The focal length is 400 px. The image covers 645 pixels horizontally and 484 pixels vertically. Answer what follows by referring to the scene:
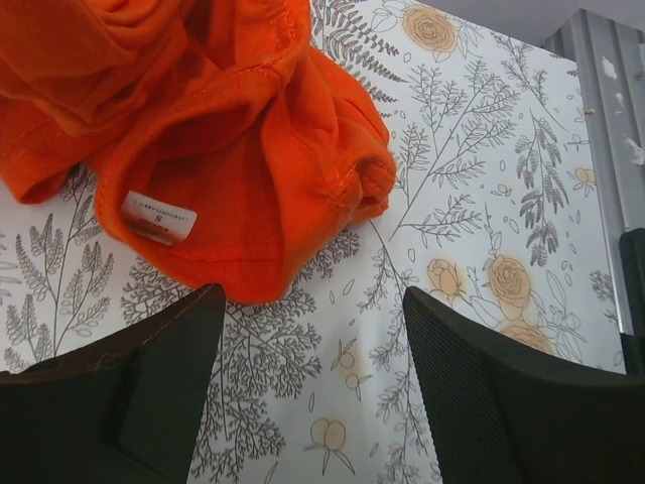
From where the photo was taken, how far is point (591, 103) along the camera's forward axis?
283 millimetres

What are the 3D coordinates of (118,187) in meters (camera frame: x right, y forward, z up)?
(-0.070, 0.140, 0.021)

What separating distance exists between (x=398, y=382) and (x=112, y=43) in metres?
0.162

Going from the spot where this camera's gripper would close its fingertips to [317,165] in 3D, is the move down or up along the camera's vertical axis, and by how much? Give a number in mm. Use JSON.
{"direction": "up", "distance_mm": 48}

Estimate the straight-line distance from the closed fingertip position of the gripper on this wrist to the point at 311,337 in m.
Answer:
0.031

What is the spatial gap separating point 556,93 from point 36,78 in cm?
30.7

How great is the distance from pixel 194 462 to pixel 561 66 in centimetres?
34.4

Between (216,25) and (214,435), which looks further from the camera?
(216,25)

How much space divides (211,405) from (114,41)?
12.6 cm

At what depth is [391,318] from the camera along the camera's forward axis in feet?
0.603

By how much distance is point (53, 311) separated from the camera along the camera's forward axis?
14.8 centimetres

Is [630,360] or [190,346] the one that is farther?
[630,360]

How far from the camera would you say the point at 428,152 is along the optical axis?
225mm

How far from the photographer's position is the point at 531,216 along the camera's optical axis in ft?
0.752

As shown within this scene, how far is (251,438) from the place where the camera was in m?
0.151

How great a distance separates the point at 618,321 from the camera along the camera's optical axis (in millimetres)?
219

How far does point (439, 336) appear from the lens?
10.5 cm

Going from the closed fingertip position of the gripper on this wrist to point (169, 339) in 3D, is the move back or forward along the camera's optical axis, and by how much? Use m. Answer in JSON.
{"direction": "back", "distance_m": 0.052}

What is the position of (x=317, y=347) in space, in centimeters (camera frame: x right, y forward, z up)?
(0.1, 17.0, -4.4)

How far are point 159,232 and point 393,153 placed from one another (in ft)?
0.431

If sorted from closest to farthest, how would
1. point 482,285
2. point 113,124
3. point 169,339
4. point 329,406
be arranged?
point 169,339
point 113,124
point 329,406
point 482,285

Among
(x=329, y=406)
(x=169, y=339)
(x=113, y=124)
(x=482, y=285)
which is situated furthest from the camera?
(x=482, y=285)

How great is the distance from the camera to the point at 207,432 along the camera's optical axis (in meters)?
0.148

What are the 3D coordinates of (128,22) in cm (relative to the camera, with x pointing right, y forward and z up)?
(-5.4, 11.4, 6.5)

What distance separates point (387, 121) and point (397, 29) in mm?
77

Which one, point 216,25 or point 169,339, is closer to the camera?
point 169,339

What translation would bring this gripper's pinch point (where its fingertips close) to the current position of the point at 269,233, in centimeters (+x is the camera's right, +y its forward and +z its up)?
(-1.7, 1.4, 2.3)
